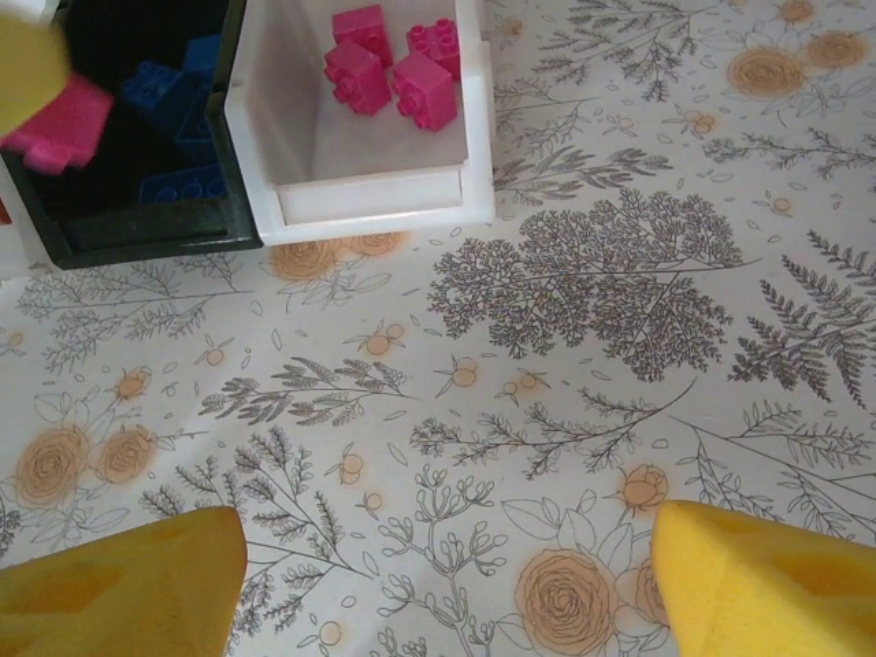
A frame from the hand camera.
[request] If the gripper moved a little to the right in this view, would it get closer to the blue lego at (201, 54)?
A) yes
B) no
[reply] B
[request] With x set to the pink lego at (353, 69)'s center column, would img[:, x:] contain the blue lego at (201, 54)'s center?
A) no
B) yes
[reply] A
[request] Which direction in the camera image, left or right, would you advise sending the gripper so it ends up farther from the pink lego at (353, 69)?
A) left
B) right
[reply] B
